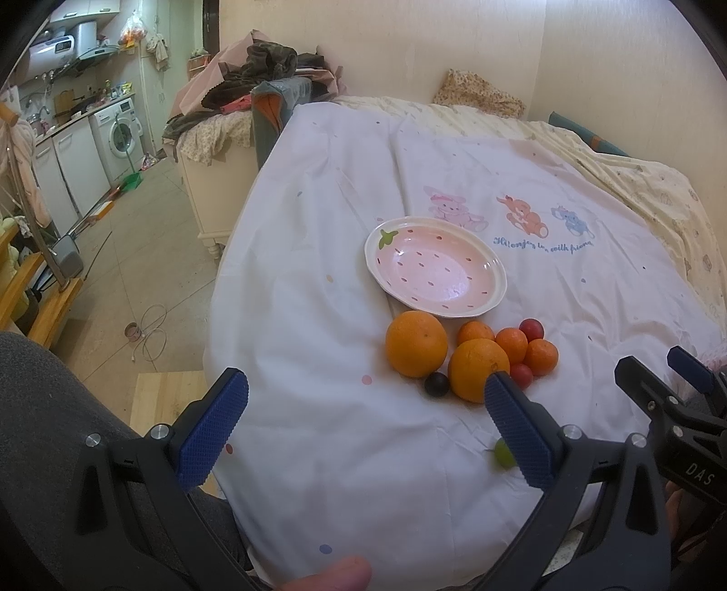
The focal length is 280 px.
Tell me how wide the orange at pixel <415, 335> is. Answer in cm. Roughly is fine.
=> 6 centimeters
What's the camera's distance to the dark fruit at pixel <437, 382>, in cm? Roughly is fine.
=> 24 centimeters
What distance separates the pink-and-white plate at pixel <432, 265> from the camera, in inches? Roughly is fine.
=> 15 inches
